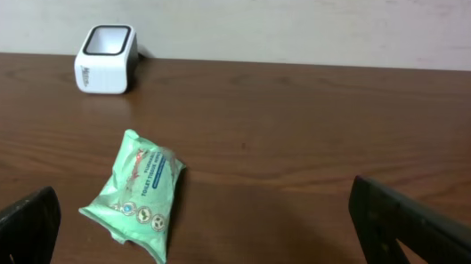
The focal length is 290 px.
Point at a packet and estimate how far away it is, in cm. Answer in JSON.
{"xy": [133, 193], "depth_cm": 25.5}
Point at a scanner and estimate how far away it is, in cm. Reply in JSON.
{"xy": [105, 60], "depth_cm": 45.9}
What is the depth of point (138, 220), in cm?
23.9
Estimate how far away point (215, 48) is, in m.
0.584
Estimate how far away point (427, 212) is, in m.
0.068
